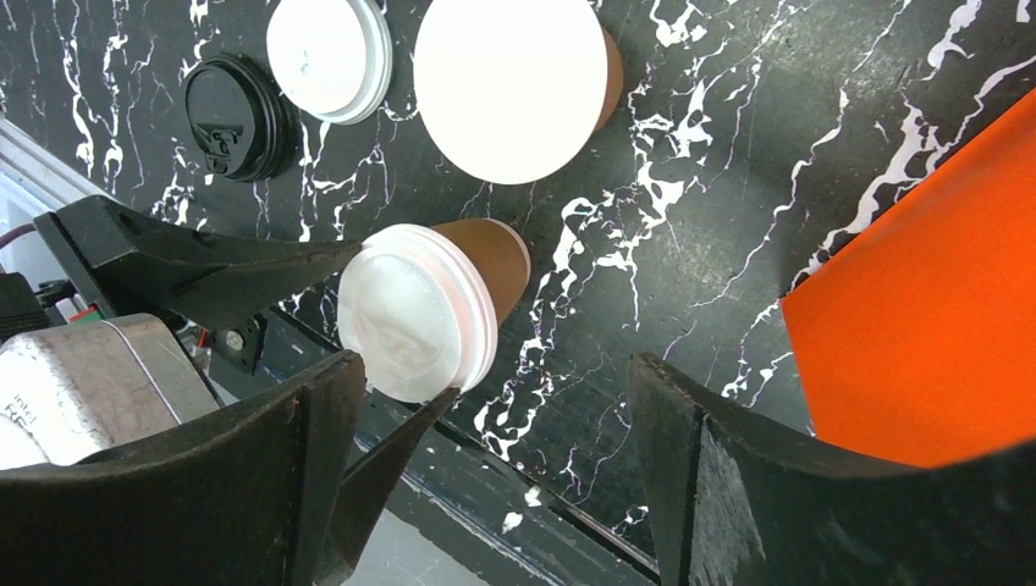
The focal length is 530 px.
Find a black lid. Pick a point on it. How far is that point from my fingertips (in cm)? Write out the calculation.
Where the fingertips would meet: pixel (490, 361), depth ≈ 14.9 cm
Black lid: pixel (238, 115), depth ≈ 37.7 cm
Ahead = object depth - fingertip depth = 37.7 - 14.9 = 22.8 cm
Right of the fingertips ≈ -19.3 cm
Down from the fingertips ≈ -14.9 cm
Straight-line distance = √(ahead² + right² + down²) = √(22.8² + (-19.3)² + (-14.9)²) = 33.4 cm
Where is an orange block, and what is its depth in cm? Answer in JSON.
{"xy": [911, 316], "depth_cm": 18.0}
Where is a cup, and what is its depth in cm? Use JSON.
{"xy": [433, 283], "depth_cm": 23.7}
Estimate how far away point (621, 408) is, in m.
0.361
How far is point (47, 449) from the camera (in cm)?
8.4
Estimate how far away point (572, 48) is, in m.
0.206
